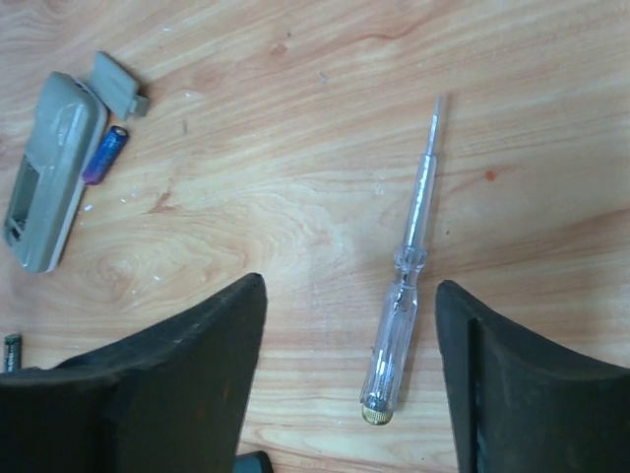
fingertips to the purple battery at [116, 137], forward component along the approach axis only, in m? approx. 0.118 metres
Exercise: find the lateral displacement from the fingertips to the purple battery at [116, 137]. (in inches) left by 5.5 inches
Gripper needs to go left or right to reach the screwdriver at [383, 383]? right
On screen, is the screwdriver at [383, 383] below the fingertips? yes
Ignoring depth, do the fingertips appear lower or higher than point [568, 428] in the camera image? higher
